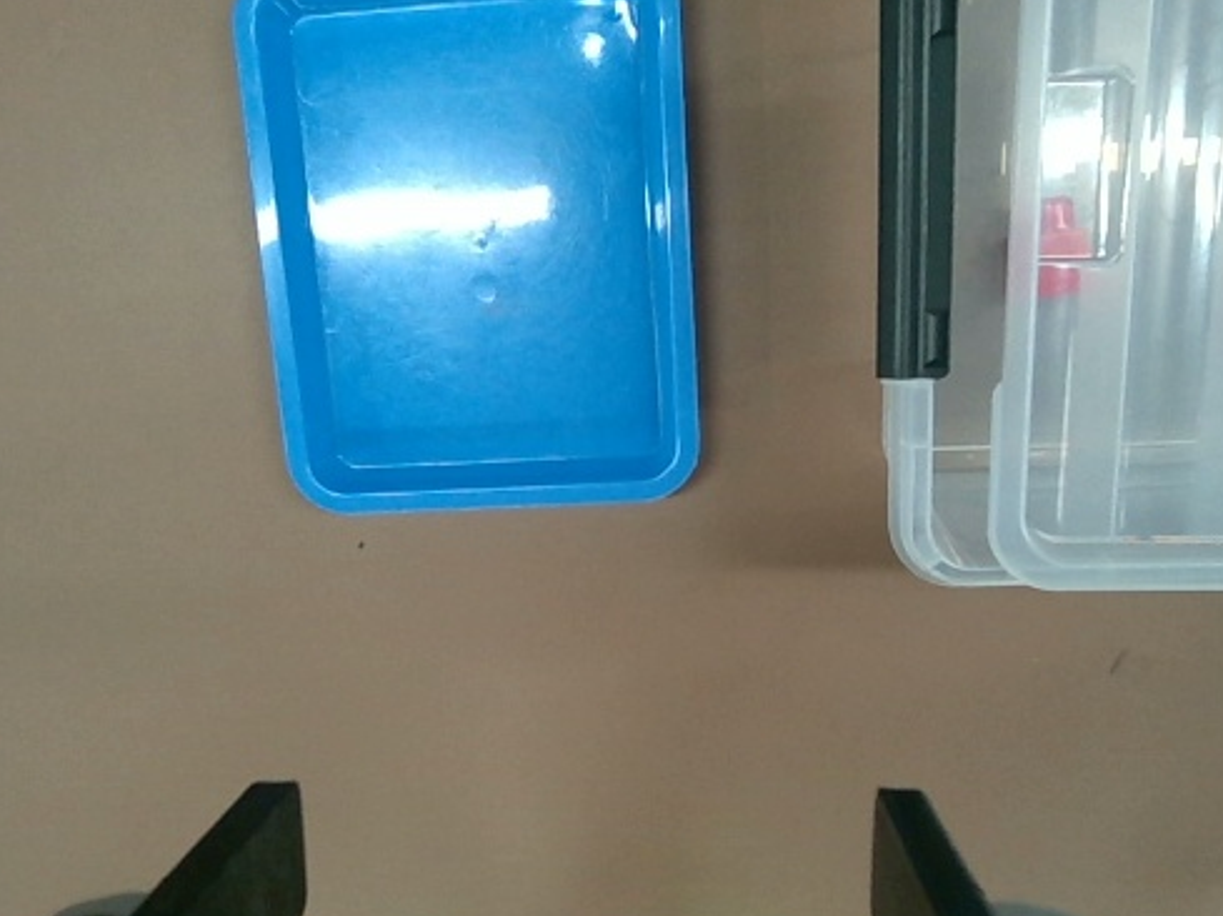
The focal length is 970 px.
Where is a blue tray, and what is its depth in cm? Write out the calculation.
Position in the image: (466, 111)
Endpoints: (258, 236), (685, 215)
Size in pixels = √((685 - 258)² + (236 - 215)²) = 428 px
Real size ≈ 26.3 cm
Depth = focal length × real size / size in pixels = 970 × 26.3 / 428 = 59.6 cm
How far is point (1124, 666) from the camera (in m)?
0.657
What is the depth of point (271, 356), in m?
0.635
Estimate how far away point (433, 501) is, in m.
0.625
